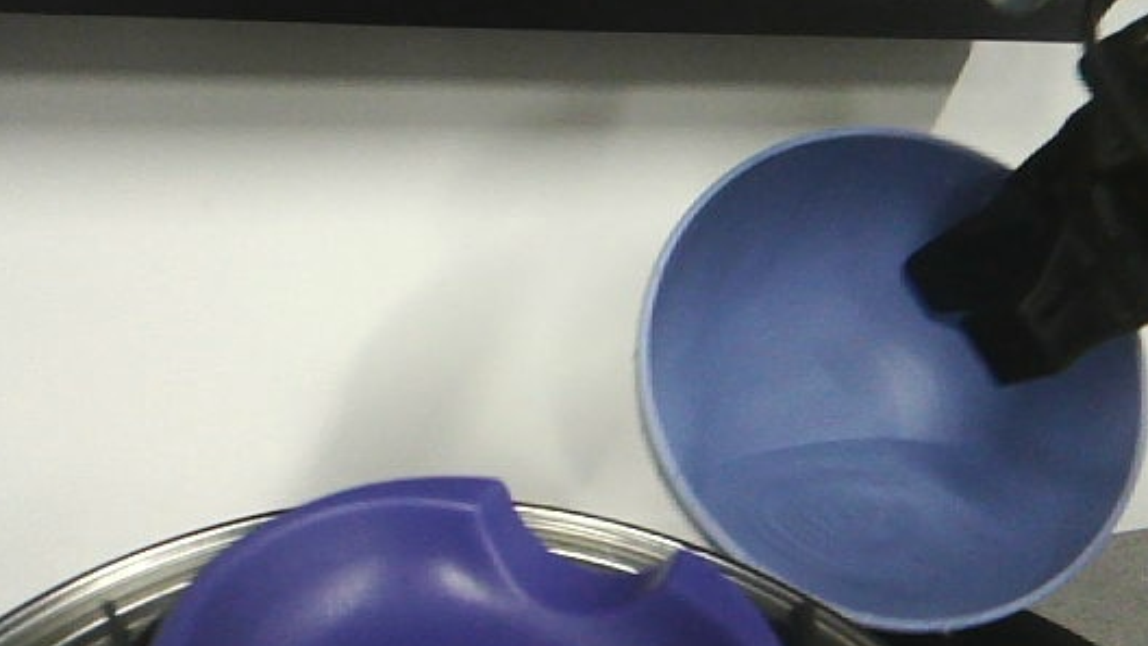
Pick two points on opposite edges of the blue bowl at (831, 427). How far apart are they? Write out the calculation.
True size ≈ 13.6 cm
Opposite edges: (721, 180), (1044, 595)
Size in the image = √((1044 − 721)² + (595 − 180)²) = 526 px
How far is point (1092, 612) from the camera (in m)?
0.579
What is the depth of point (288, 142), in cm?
43.1
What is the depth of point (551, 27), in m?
0.387
